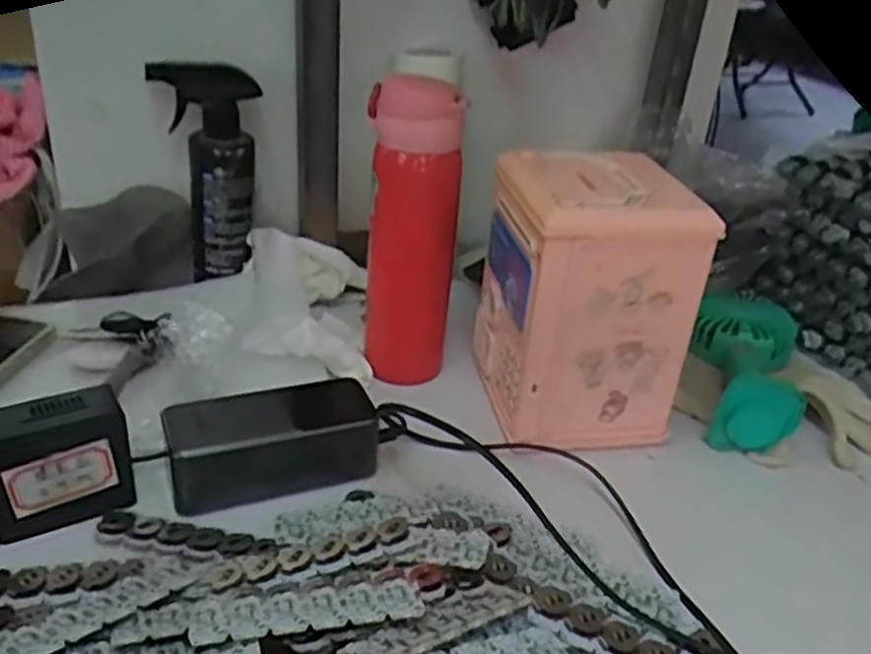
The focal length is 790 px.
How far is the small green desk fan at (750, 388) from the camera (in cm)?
63.3
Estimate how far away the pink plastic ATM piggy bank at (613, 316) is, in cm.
57.1
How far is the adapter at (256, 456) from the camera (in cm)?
51.1
